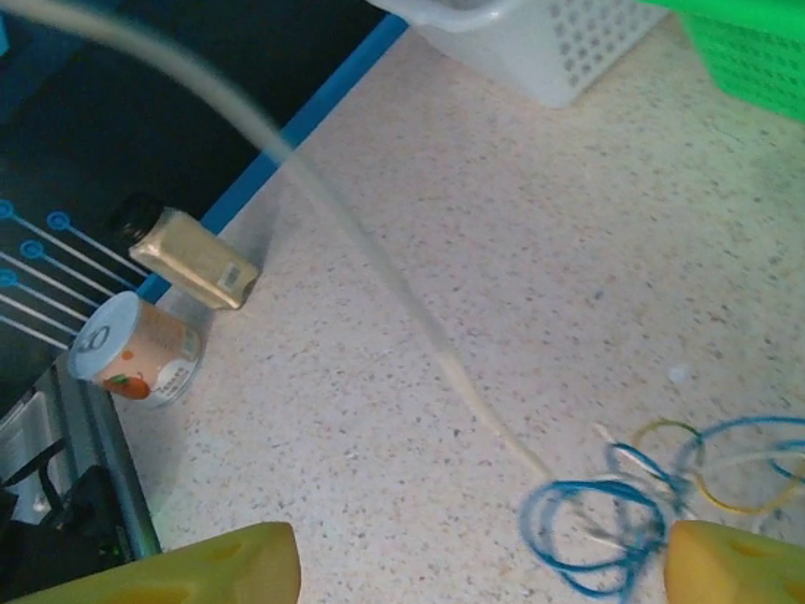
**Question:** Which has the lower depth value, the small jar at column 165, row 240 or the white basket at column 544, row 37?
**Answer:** the white basket

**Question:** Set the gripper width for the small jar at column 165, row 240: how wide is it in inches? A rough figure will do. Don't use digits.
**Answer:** two inches

